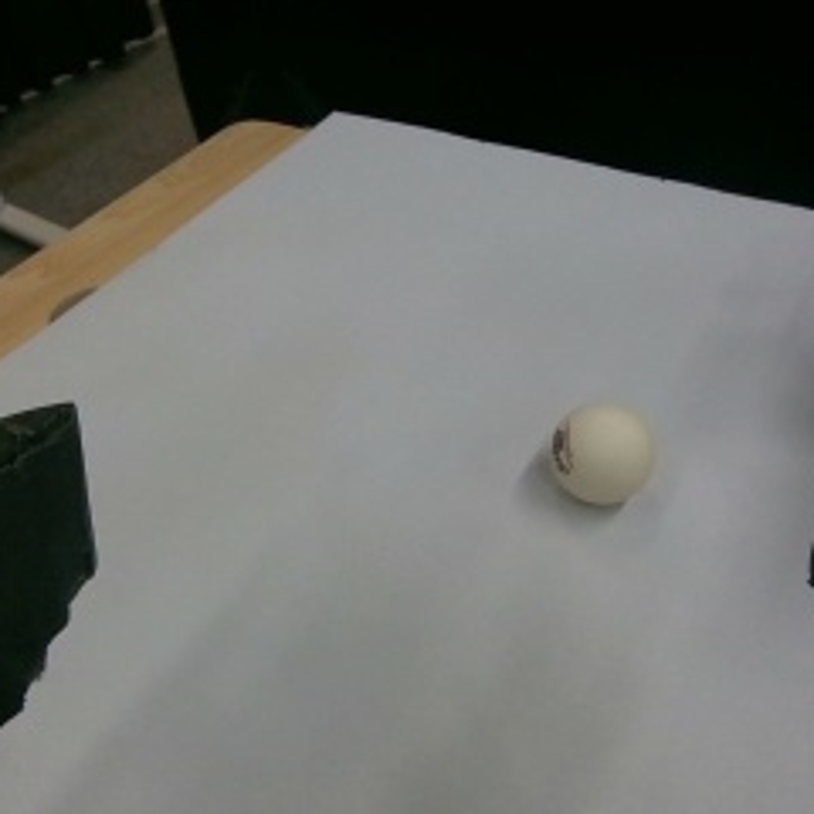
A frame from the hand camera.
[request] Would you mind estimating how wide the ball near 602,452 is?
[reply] About 38 millimetres.
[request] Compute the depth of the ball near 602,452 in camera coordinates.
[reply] 273 millimetres, roughly.
